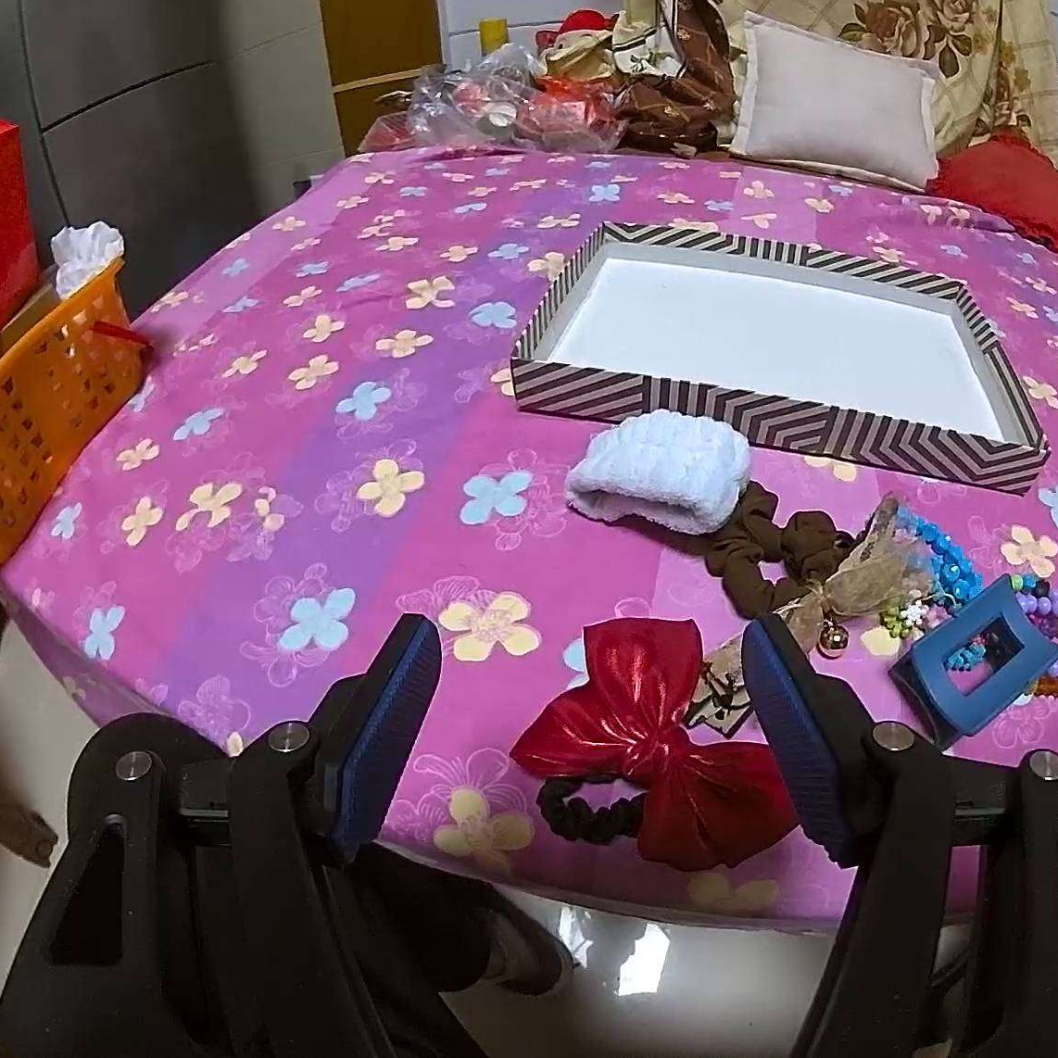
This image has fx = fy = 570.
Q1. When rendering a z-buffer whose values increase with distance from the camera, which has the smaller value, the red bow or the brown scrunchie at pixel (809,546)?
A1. the red bow

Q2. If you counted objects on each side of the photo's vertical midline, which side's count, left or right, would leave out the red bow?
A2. left

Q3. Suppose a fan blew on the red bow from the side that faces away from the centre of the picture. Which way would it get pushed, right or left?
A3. left

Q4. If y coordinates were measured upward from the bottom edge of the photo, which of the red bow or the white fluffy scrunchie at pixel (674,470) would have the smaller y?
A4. the red bow

